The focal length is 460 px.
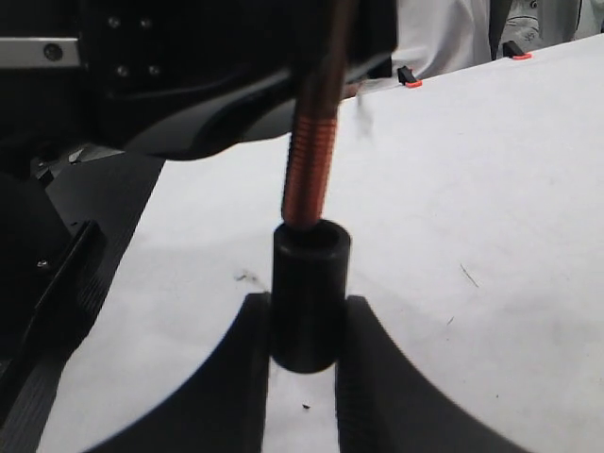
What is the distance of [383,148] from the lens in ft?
1.512

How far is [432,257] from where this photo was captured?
0.300 meters

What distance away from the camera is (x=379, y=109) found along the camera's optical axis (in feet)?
1.838

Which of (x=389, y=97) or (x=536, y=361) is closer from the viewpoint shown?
(x=536, y=361)

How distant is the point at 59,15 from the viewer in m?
0.112

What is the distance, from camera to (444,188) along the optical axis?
1.214 ft

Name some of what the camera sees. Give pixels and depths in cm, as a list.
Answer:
- black sleeve [308, 293]: 10.2 cm

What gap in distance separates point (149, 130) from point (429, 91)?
1.681 ft

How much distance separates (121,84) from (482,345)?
0.206 m

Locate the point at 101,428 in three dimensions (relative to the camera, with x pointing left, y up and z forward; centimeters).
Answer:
(10.8, -11.7, 24.4)

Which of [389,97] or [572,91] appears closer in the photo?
[572,91]

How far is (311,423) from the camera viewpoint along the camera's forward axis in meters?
0.217

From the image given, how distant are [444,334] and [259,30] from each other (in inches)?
8.30

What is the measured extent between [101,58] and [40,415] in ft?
0.783

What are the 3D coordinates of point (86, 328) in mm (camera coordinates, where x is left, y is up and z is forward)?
(153, -85, 322)

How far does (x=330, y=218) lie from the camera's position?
14.59 inches

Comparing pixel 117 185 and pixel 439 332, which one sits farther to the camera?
pixel 117 185

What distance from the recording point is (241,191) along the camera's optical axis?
1.489ft
